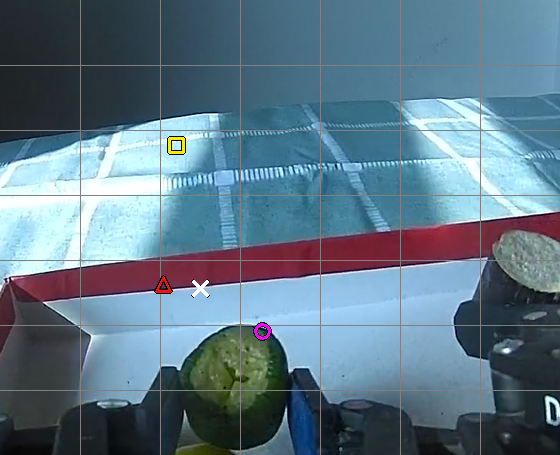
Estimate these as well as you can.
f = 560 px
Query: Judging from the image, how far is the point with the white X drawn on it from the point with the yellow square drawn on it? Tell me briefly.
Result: Best guess: 23.7 centimetres.
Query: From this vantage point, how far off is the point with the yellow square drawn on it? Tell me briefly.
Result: Somewhere near 45.4 centimetres.
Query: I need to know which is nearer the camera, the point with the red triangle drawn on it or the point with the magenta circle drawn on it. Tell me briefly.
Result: Should be the point with the magenta circle drawn on it.
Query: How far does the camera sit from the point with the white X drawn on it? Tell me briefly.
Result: Its depth is about 24.3 centimetres.
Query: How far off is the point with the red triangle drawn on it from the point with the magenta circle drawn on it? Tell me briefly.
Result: Around 10.3 centimetres.
